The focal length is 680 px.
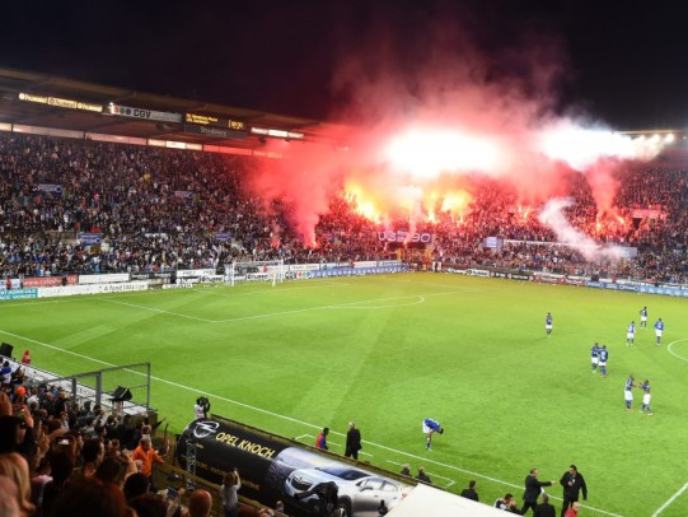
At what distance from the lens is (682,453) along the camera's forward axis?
16271 mm

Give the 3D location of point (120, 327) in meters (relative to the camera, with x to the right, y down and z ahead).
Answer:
(-9.73, 3.01, 29.31)

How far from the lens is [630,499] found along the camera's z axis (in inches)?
536

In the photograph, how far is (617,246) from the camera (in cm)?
5770

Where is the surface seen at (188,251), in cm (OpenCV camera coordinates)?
(-1121, -51, 4883)

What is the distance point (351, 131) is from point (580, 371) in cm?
3765

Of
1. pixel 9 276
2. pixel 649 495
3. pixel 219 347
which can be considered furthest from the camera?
pixel 9 276

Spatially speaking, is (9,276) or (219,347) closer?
(219,347)

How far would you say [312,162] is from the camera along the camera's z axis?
66261mm

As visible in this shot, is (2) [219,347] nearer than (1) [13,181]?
Yes

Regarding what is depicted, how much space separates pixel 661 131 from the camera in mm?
60623

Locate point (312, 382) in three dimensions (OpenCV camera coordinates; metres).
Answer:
(-1.01, 3.91, 21.42)

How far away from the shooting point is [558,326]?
33329 mm

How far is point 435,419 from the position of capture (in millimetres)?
18088

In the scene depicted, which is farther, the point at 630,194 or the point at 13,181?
the point at 630,194

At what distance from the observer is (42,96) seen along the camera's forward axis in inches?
1541

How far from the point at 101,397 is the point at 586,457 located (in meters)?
11.4

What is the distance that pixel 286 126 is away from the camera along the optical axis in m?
54.9

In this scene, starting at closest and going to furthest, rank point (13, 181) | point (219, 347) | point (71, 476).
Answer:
point (71, 476) → point (219, 347) → point (13, 181)

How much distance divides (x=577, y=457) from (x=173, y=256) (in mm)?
36089

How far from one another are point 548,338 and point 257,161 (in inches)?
1616

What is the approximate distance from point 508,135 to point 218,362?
133 ft

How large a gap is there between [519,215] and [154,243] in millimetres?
36317
